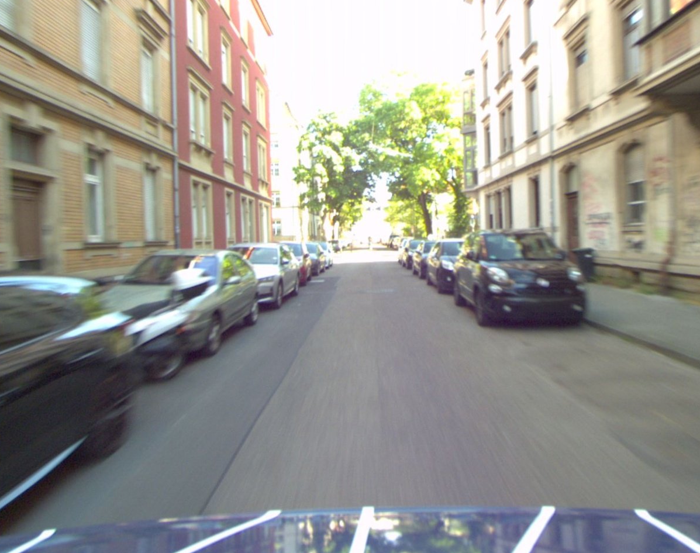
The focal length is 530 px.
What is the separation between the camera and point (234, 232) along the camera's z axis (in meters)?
23.7

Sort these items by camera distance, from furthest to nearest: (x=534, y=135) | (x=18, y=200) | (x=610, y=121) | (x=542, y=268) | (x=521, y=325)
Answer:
(x=534, y=135) > (x=610, y=121) > (x=18, y=200) > (x=542, y=268) > (x=521, y=325)

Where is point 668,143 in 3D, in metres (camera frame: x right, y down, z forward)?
(6.48, -2.71, 10.42)

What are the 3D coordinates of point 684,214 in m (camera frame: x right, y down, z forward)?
(6.43, -1.20, 9.91)

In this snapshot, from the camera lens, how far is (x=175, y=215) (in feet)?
53.8

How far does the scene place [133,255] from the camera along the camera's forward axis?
532 inches

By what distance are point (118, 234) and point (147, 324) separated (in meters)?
7.70

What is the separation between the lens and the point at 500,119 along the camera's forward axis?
77.3 feet

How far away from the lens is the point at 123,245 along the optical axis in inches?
513

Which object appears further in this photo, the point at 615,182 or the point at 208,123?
the point at 208,123

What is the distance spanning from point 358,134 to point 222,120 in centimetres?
3860

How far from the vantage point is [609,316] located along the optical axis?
9.72 meters

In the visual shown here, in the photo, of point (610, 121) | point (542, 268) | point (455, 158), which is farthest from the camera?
point (455, 158)

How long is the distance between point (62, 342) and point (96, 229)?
944 centimetres

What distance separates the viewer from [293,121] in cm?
5638

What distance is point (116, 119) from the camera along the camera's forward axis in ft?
41.7

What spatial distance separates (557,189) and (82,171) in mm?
13549

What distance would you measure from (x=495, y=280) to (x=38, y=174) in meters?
8.49

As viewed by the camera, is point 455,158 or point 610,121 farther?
point 455,158

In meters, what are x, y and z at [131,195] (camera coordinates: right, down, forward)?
(-5.46, -2.06, 13.45)

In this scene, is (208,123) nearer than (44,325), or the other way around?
(44,325)

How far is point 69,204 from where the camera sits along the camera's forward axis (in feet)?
35.2

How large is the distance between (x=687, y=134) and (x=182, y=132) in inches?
552
